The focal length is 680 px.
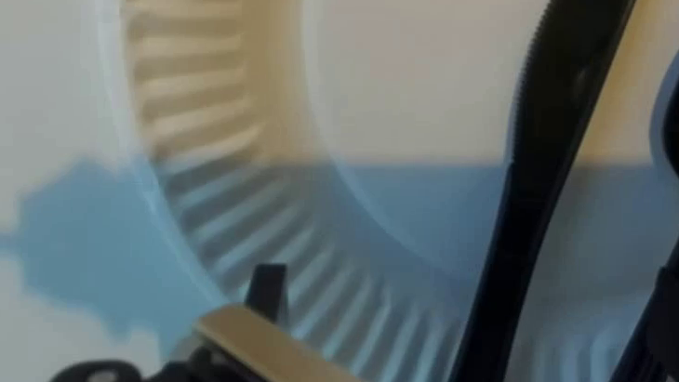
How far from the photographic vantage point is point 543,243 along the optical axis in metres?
0.18

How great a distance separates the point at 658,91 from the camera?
0.17 m

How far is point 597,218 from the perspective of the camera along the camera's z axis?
0.581ft

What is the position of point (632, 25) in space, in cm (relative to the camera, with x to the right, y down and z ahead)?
(7.0, -4.0, 16.3)

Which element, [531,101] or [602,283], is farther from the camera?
[602,283]

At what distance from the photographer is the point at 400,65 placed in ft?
0.54

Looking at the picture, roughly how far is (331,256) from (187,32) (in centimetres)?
6.5

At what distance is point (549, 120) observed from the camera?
0.16m

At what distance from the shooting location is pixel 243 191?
16.3cm

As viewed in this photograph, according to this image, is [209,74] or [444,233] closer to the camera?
[209,74]

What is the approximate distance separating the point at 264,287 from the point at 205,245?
0.095ft

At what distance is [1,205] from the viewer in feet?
0.59

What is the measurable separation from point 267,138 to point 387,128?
3.0 cm

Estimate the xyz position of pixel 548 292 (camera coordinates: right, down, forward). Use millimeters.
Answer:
(56, 27, 182)

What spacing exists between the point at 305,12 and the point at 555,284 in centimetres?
9.6

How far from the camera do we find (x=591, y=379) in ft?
0.59

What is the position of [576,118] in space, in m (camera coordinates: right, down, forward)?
(0.056, -0.017, 0.161)

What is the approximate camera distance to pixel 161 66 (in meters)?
0.15

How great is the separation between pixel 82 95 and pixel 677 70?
14.7cm

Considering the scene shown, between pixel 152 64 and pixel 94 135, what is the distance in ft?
0.11
